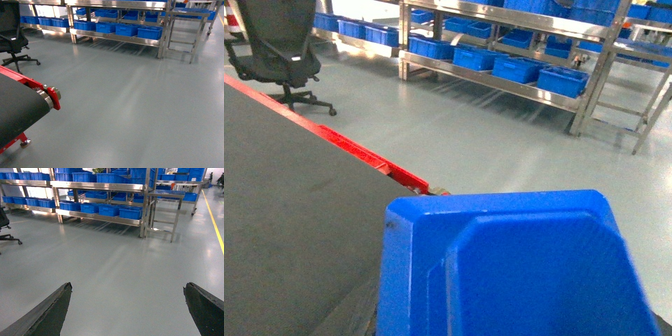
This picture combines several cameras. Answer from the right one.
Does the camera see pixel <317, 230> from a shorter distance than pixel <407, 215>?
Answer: No.
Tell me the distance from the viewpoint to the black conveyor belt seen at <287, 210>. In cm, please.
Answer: 43.4
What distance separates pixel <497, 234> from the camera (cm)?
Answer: 6.3
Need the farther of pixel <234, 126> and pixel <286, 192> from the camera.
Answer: pixel <234, 126>
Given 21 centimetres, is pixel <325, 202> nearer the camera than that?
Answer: No.
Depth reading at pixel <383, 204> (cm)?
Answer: 47.2
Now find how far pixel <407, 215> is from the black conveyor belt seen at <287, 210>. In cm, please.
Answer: 43.9
